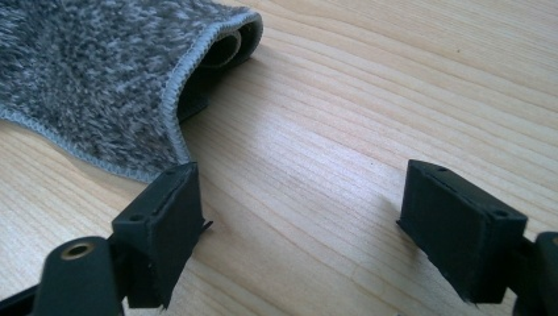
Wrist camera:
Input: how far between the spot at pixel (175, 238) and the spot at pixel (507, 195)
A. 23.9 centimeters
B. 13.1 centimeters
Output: B
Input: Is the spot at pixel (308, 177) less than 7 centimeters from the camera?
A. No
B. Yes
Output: A
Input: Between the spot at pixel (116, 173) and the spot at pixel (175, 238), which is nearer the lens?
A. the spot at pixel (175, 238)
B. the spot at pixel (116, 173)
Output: A
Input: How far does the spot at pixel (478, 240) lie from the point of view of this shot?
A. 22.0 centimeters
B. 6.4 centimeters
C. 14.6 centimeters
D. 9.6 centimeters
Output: B
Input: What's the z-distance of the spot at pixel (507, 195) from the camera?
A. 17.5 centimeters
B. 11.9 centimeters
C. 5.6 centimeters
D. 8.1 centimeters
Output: B
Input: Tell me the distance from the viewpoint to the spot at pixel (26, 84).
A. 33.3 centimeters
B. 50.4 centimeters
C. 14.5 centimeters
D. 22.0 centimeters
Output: C
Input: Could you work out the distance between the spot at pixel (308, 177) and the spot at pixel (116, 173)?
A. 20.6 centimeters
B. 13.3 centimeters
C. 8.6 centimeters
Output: C
